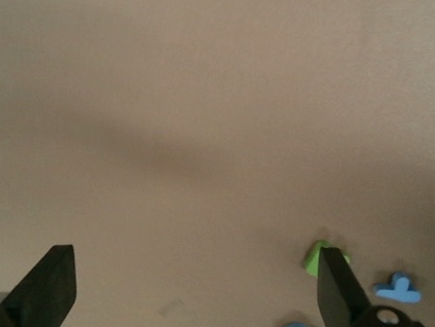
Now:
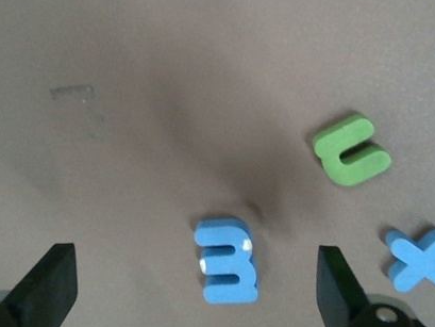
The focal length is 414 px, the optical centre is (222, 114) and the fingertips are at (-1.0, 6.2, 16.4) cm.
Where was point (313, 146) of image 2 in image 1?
[306, 270]
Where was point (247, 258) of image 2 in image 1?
out of view
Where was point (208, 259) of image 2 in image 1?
out of view
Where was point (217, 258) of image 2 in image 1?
out of view
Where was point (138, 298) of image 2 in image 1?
out of view
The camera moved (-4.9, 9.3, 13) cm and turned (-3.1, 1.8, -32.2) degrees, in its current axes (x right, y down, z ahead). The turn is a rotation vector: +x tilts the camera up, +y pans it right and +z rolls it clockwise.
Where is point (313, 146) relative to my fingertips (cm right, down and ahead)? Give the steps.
Same point in image 1: (306, 270)
Lens distortion: small
Without the rotation = (306, 270) rotated by (3.1, -1.8, 32.2) degrees = (204, 262)
Shift in y = 262 - 146 = 116 px
Pixels from centre = 262 - 114 = 148 px
Depth = (focal length · move down - pixels from centre · move ahead) / shift = (414 · 9.3 - 148 · 13) / 116 = (3850.2 - 1924) / 116 = 1926.2 / 116 = 16.6 cm
Right of the camera = (x - centre x) · depth / focal length = (313 - 222) · 16.6 / 414 = 3.6 cm
Down from the camera = (y - centre y) · depth / focal length = (146 - 114) · 16.6 / 414 = 1.3 cm
From the fingertips = (right, down, depth) - fingertips = (3.6, 1.3, 16.6) - (-1.0, 6.2, 16.4) = (4.6, -4.9, 0.2) cm
Between the fingers? no
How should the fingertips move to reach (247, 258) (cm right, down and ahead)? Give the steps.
Same point in image 1: out of view, so can't triangulate
Depth ≈ 17.3 cm
Right of the camera = (x - centre x) · depth / focal length = (247 - 222) · 17.3 / 414 = 1.0 cm
Down from the camera = (y - centre y) · depth / focal length = (258 - 114) · 17.3 / 414 = 6.0 cm
From the fingertips = (right, down, depth) - fingertips = (1.0, 6.0, 17.3) - (-1.0, 6.2, 16.4) = (2.0, -0.2, 0.9) cm
Between the fingers? maybe
